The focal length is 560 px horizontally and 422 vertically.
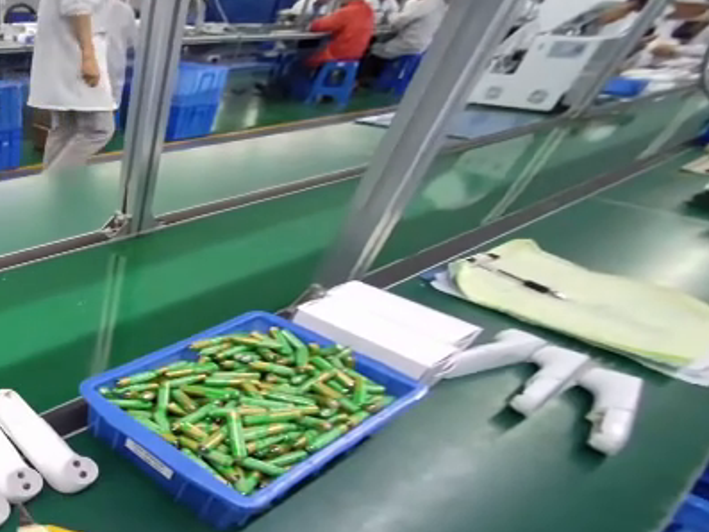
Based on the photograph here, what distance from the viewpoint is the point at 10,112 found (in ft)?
9.605

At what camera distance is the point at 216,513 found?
1.278 feet

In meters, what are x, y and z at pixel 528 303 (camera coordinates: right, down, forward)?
(0.199, 0.071, 0.924)

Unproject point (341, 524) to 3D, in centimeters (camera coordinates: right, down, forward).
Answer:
(0.3, 26.1, 45.3)

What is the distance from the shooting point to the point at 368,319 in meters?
0.614

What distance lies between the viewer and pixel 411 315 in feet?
2.093

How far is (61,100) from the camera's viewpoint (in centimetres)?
237.8

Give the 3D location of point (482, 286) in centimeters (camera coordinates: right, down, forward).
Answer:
(15.3, 4.2, 94.1)

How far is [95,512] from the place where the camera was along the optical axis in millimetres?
363

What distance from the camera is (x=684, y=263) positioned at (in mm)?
1421

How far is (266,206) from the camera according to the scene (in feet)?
3.246

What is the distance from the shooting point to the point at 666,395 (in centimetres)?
80.9
